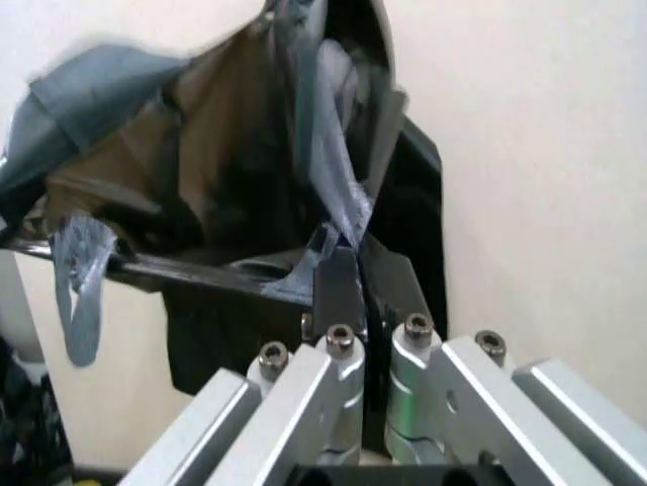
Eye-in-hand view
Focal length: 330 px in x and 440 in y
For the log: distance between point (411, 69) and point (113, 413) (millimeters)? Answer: about 688 mm
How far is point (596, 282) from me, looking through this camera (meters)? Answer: about 0.375 m
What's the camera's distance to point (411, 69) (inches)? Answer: about 14.8 in
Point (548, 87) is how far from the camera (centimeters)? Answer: about 34.7 cm
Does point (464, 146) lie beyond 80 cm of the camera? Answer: no
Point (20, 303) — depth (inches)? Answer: about 34.0 in
